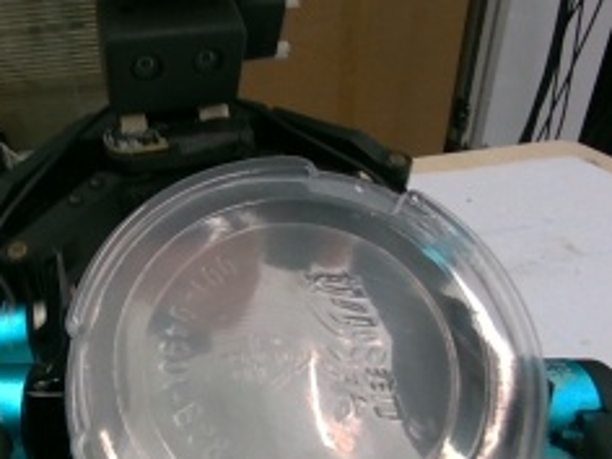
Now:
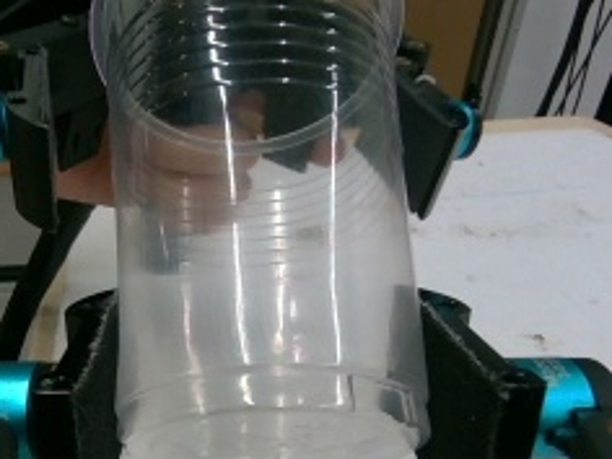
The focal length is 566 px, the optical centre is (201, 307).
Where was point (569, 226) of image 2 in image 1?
[558, 263]
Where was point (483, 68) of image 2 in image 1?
[469, 84]
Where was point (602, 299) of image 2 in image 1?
[595, 339]
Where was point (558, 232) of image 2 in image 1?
[548, 269]
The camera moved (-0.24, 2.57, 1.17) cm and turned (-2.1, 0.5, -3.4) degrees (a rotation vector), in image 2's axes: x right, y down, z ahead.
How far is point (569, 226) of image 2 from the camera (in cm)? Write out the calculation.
Match in image 1: (558, 263)
Lens distortion: small
With the camera's turn undone = (558, 263) rotated by (2.1, -0.5, 3.4) degrees = (555, 263)
Parallax in y = 263 − 226 = 37 px
Pixels from centre = 263 − 307 = -44 px
Depth = (focal length × move down − pixels from centre × move ahead) ÷ parallax = (566 × 2.57 − (-44) × 1.17) ÷ 37 = (1454.62 − (-51.48)) ÷ 37 = 1506.1 ÷ 37 = 40.7 cm
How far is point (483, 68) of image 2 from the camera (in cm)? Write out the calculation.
Match in image 1: (469, 84)
Lens distortion: small
With the camera's turn undone = (469, 84) rotated by (2.1, -0.5, 3.4) degrees = (480, 77)
Parallax in y = 77 − 68 = 9 px, too small to triangulate
Estimated depth ≈ 182.1 cm
